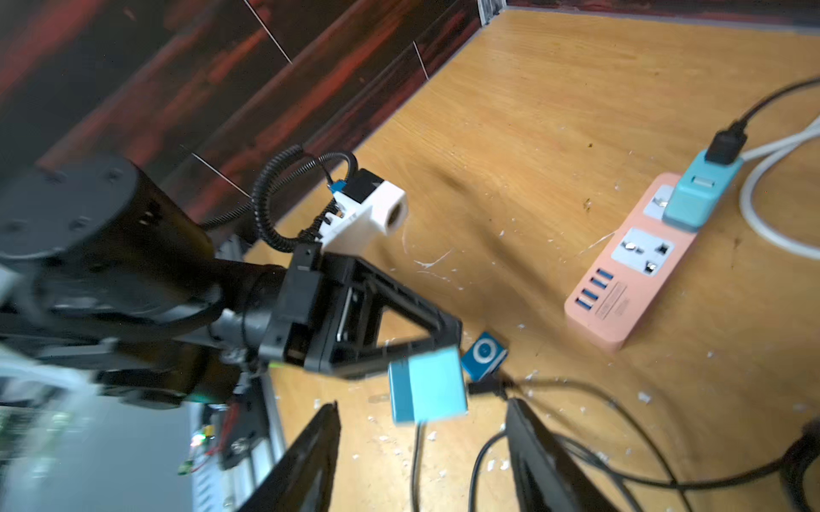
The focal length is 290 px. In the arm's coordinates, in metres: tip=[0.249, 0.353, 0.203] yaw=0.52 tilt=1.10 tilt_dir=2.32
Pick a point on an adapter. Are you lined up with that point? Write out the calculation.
Adapter: at (429, 384)
Spot straight below the gripper: (507, 443)
Offset right in the picture ~ -0.017 m
Offset up in the picture ~ 0.020 m
Picture right, in the arm's axes = (cos(yaw), sin(yaw)) = (cos(0.52), sin(0.52)) = (0.868, 0.497)
Picture up, in the arm's axes = (-sin(yaw), cos(yaw)) = (-0.497, 0.868)
Move = offset right * picture right + offset up * picture up = -0.017 * (0.868, 0.497) + 0.020 * (-0.497, 0.868) = (-0.025, 0.009) m
Goal = tip + move = (0.249, 0.353) + (-0.025, 0.009) = (0.224, 0.362) m
Length of the move = sqrt((-0.025)**2 + 0.009**2) = 0.027 m
Lined up (within 0.02 m)? 0.027 >= 0.02, so no
